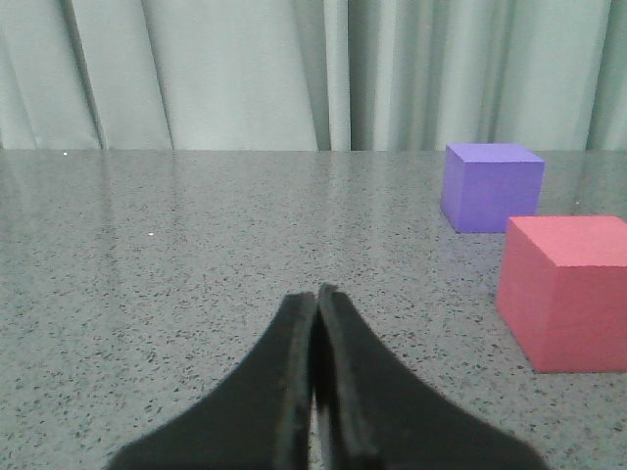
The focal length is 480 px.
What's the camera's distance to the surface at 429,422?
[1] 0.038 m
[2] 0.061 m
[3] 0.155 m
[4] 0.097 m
[2]
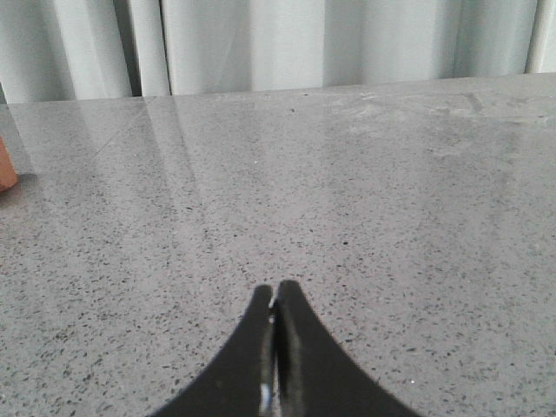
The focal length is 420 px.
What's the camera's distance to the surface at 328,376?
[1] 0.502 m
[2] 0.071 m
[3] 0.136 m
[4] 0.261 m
[2]
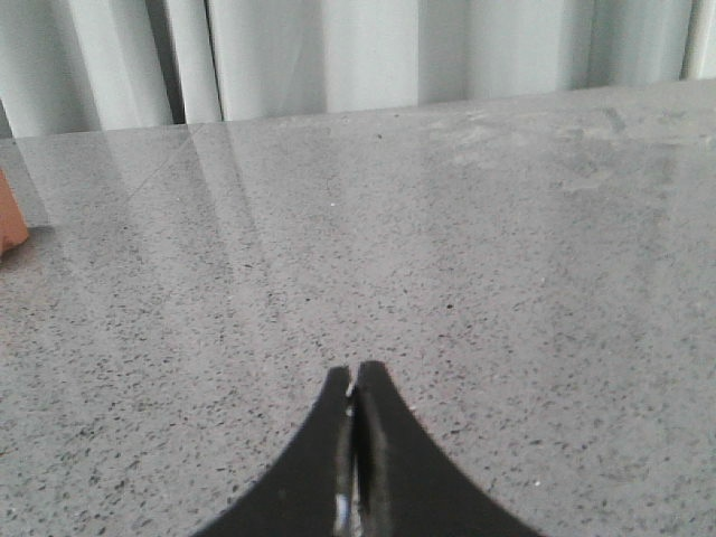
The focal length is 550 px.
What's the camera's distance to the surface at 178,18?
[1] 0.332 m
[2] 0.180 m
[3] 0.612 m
[3]
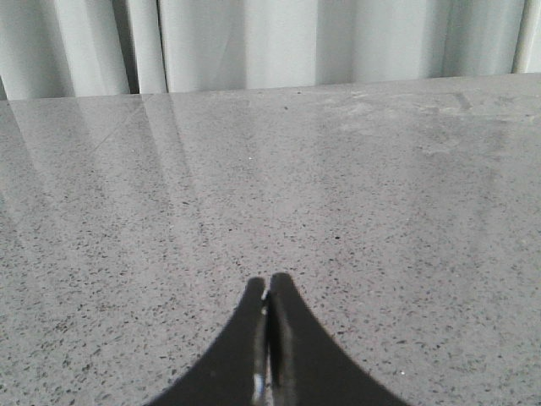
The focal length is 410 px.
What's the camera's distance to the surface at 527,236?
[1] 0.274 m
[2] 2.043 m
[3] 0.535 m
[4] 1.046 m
[1]
